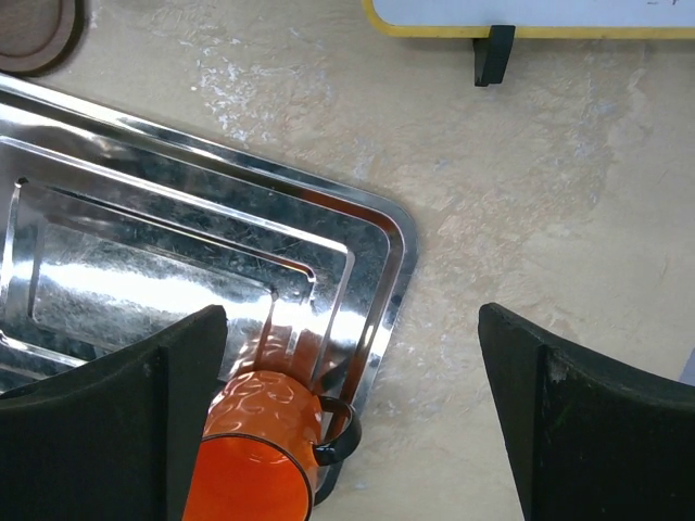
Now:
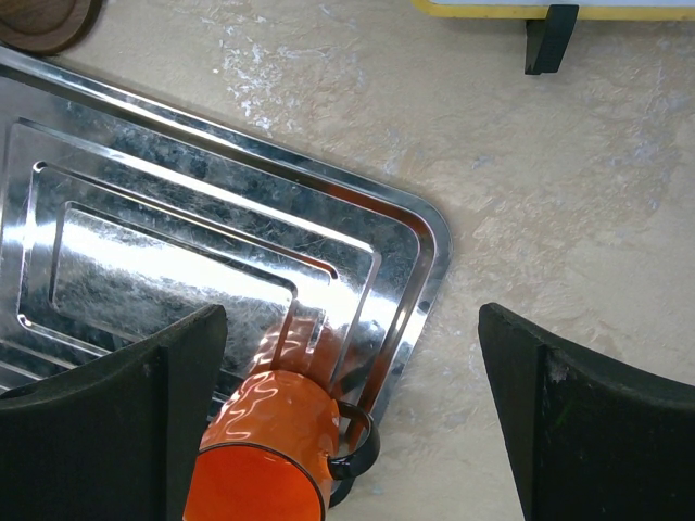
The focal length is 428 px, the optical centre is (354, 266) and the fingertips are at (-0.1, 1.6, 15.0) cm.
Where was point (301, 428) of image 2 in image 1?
[287, 420]
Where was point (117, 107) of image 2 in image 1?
[99, 124]
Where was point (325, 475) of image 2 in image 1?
[311, 463]
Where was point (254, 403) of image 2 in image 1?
[241, 399]
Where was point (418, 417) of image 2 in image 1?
[396, 408]
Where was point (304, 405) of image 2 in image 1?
[288, 400]
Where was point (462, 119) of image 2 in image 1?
[421, 127]
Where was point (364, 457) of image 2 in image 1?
[347, 443]
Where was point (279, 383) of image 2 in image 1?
[263, 382]
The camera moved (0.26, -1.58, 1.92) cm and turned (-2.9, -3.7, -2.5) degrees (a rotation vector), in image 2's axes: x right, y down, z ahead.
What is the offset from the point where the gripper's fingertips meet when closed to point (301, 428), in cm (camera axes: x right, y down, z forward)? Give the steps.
Same point in image 1: (287, 420)
Lens distortion: small
Without the rotation = (287, 420) rotated by (2.9, 3.7, 2.5) degrees = (310, 392)
Parallax in y = 392 - 428 = -36 px
Pixels from centre = 392 - 266 = 126 px
Depth = (focal length * move down - pixels from centre * move ahead) / parallax = (428 * (-1.58) - 126 * 1.92) / (-36) = (-676.24 - 241.92) / (-36) = -918.16 / (-36) = 25.5 cm
Right of the camera = (x - centre x) * depth / focal length = (301 - 354) * 25.5 / 428 = -3.2 cm
Down from the camera = (y - centre y) * depth / focal length = (428 - 266) * 25.5 / 428 = 9.7 cm
Offset = (right, down, depth) - fingertips = (-3.2, 9.7, 25.5) - (-0.1, 1.6, 15.0) = (-3.1, 8.1, 10.5) cm
Between the fingers? no
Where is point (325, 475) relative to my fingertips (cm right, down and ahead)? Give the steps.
Same point in image 1: (311, 463)
Lens distortion: small
Without the rotation = (311, 463) rotated by (2.9, 3.7, 2.5) degrees = (332, 435)
Parallax in y = 435 - 475 = -40 px
Pixels from centre = 435 - 266 = 169 px
Depth = (focal length * move down - pixels from centre * move ahead) / parallax = (428 * (-1.58) - 169 * 1.92) / (-40) = (-676.24 - 324.48) / (-40) = -1000.72 / (-40) = 25.0 cm
Right of the camera: about -1.7 cm
Down from the camera: about 12.4 cm
Offset = (right, down, depth) - fingertips = (-1.7, 12.4, 25.0) - (-0.1, 1.6, 15.0) = (-1.6, 10.8, 10.0) cm
Between the fingers? no
